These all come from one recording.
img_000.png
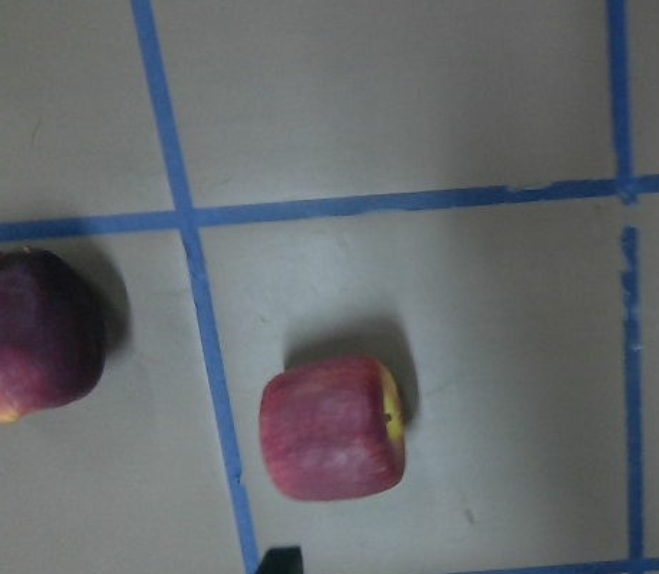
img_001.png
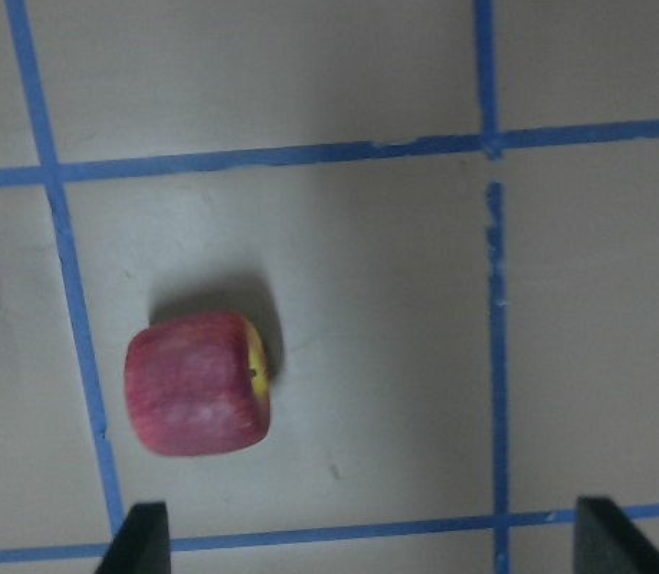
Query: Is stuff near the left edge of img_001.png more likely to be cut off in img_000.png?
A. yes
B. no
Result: B
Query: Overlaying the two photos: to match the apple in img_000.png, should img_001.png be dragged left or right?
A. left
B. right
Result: B
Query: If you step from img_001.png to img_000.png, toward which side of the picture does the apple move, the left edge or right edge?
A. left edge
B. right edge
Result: B
